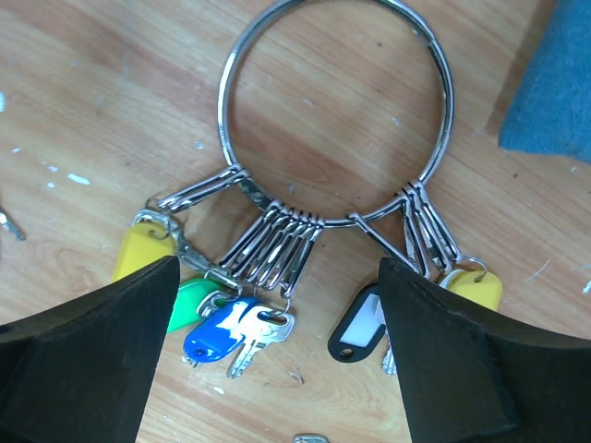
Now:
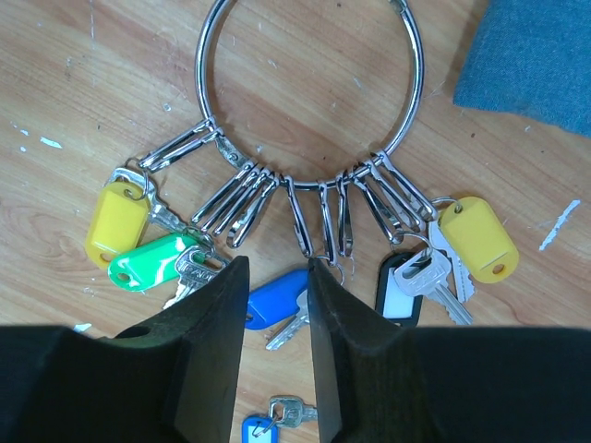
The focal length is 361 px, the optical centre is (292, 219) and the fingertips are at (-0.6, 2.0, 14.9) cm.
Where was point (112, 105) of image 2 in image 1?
[142, 143]
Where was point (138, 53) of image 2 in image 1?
[170, 92]
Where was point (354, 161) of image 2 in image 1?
[389, 200]
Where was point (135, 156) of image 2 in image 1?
[156, 196]
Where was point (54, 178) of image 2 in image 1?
[81, 214]
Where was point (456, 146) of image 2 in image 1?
[497, 186]
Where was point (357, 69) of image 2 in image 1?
[397, 109]
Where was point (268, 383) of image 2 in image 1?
[292, 421]
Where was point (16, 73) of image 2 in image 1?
[47, 111]
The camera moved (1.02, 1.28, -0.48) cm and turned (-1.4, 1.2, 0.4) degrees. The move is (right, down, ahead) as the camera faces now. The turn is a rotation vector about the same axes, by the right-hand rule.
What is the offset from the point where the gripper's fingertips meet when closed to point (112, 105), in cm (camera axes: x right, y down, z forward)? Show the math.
In image 1: (142, 143)
Lens distortion: small
Without the rotation = (142, 143) rotated by (1.4, -1.2, -0.4) degrees = (132, 134)
Shift in y = 134 - 105 = 29 px
Pixels from centre = 134 - 219 = -85 px
Depth = (focal length × move down - pixels from centre × move ahead) / shift = (361 × 1.28 - (-85) × (-0.48)) / 29 = (462.08 - 40.8) / 29 = 421.28 / 29 = 14.5 cm
Right of the camera ≈ -7.4 cm
Down from the camera ≈ -4.6 cm
From the fingertips = (right, down, depth) - fingertips = (-7.4, -4.6, 14.5) - (-0.6, 2.0, 14.9) = (-6.8, -6.6, -0.4) cm
Between the fingers? no
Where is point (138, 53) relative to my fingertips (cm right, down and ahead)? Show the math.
In image 1: (170, 92)
Lens distortion: small
Without the rotation = (170, 92) rotated by (1.4, -1.2, -0.4) degrees = (159, 82)
Shift in y = 82 - 53 = 29 px
Pixels from centre = 82 - 219 = -137 px
Depth = (focal length × move down - pixels from centre × move ahead) / shift = (361 × 1.28 - (-137) × (-0.48)) / 29 = (462.08 - 65.76) / 29 = 396.32 / 29 = 13.7 cm
Right of the camera ≈ -6.0 cm
Down from the camera ≈ -6.4 cm
From the fingertips = (right, down, depth) - fingertips = (-6.0, -6.4, 13.7) - (-0.6, 2.0, 14.9) = (-5.4, -8.4, -1.2) cm
Between the fingers? no
